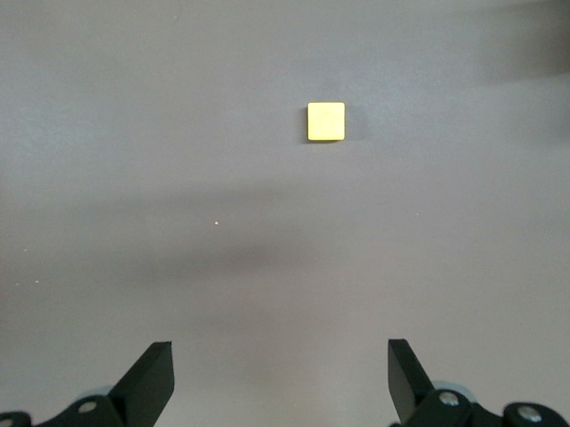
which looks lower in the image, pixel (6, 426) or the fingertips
Pixel (6, 426)
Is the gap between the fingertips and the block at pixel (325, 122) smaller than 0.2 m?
No
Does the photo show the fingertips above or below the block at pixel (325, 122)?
Below
